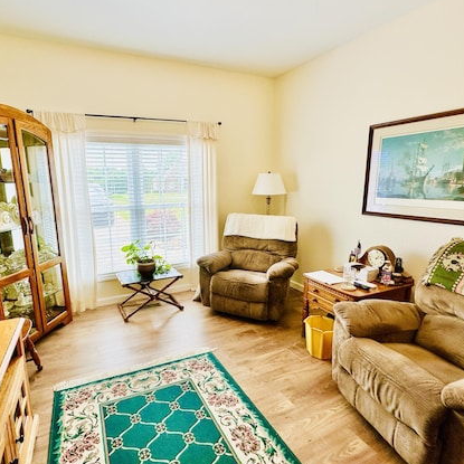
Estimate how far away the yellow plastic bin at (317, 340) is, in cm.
234.6
